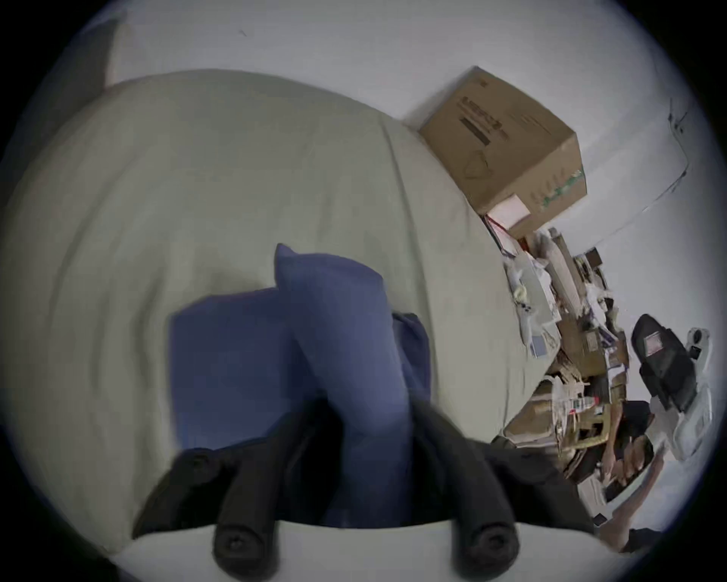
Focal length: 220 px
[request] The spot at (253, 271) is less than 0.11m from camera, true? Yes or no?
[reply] No.
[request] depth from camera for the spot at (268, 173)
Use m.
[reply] 0.256m.
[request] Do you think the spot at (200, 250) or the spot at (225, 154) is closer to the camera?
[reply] The spot at (200, 250).
